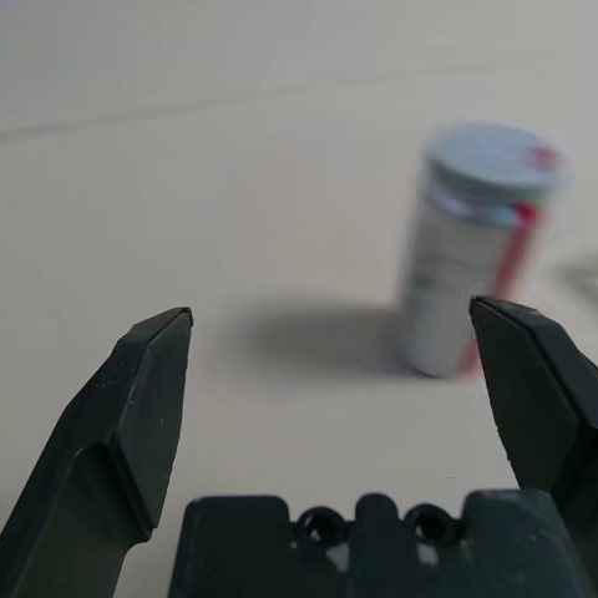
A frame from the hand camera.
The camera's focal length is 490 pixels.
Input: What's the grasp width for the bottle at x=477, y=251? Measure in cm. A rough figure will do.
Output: 4 centimetres
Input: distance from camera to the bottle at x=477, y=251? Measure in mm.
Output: 186 millimetres
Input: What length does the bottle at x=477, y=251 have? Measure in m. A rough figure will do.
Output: 0.11 metres
